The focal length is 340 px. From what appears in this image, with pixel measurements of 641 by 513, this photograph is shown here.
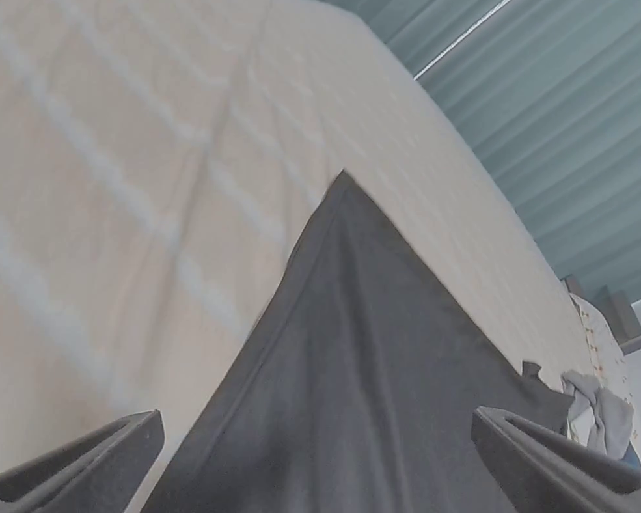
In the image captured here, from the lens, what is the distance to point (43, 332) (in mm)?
119

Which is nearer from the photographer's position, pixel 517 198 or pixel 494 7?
pixel 494 7

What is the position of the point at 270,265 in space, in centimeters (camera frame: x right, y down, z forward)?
(-3.4, 0.6, 22.9)

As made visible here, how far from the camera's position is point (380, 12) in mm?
1273

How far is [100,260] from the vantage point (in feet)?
0.496

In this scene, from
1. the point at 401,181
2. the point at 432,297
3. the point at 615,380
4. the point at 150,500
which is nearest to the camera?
the point at 150,500

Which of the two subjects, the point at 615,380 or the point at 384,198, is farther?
the point at 615,380

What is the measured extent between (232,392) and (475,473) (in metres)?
0.255

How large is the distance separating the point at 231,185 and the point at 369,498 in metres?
0.233

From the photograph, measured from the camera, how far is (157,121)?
0.219 meters

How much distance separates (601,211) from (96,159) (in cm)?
196.6

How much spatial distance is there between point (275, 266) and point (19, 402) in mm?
167

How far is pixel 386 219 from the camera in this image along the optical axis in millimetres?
358

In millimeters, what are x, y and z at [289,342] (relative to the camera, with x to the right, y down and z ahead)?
(-19, 52, 201)

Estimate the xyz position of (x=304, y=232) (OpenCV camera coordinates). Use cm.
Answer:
(-1.3, -1.8, 26.1)

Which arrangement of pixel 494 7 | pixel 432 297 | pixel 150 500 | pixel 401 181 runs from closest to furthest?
pixel 150 500 < pixel 432 297 < pixel 401 181 < pixel 494 7

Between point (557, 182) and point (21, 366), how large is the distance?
6.058ft

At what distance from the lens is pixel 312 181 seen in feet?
1.026

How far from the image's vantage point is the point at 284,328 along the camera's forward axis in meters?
0.204

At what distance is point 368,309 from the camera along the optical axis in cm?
26.6

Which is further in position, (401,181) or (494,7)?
(494,7)

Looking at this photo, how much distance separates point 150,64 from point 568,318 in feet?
4.426

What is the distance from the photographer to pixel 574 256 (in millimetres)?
1565
